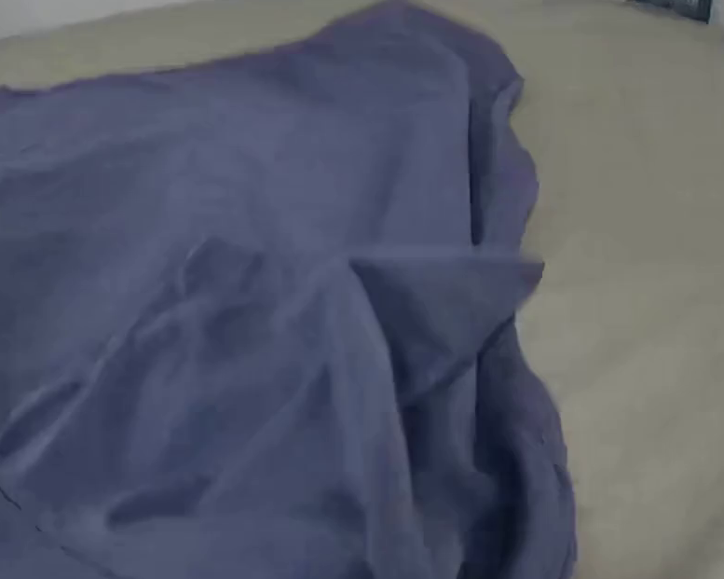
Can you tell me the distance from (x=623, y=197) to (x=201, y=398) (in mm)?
248

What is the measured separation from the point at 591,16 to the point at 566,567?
2.492 ft

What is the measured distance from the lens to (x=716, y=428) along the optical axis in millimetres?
168

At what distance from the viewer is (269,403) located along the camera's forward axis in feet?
0.58

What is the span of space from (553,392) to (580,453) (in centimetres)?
2.8

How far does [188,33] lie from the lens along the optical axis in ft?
2.16

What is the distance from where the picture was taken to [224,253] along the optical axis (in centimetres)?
23.7

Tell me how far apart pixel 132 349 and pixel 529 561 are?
0.16 metres

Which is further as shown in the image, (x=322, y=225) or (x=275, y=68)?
(x=275, y=68)

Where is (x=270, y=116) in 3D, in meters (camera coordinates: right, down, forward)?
(-0.059, -0.111, 0.326)

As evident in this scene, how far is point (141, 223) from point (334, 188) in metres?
0.11

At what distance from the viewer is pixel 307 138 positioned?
30.5 cm

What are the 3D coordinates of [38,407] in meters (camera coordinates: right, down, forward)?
(-0.128, 0.042, 0.182)

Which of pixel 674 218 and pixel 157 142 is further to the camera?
pixel 157 142

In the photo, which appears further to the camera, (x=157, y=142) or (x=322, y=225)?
(x=157, y=142)

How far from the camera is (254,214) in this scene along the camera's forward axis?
0.26 metres

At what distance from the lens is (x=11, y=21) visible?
41.75 inches

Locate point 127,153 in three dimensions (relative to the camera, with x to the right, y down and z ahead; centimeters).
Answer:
(-15.6, -9.2, 32.7)

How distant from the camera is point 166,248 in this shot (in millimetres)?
252

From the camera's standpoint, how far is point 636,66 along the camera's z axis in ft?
1.51

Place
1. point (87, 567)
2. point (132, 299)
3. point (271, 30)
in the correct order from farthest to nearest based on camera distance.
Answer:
point (271, 30) > point (132, 299) > point (87, 567)

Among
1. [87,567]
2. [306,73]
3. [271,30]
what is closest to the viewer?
[87,567]

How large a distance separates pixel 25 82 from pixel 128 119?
1.299ft
